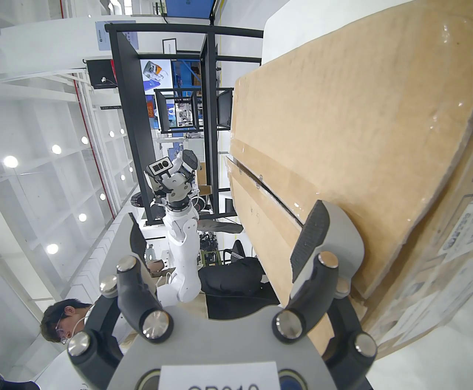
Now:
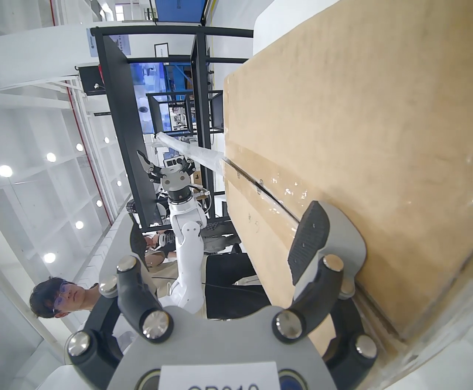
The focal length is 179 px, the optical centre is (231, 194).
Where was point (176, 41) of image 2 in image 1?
[185, 36]
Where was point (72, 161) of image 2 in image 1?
[77, 153]
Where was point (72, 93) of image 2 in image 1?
[79, 86]
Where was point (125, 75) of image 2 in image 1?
[135, 70]
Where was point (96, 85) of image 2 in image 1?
[103, 79]
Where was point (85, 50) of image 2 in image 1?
[94, 43]
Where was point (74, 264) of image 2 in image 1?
[76, 256]
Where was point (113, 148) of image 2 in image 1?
[118, 142]
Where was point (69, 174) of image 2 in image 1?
[74, 167]
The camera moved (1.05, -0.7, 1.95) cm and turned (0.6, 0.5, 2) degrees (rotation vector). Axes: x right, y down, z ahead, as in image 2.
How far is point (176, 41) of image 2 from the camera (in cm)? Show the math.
Same point in image 1: (185, 36)
Lens distortion: too large to triangulate
Estimated depth ≈ 293.8 cm
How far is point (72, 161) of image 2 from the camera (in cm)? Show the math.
Same point in image 1: (77, 153)
Lens distortion: too large to triangulate
Estimated depth ≈ 433.5 cm
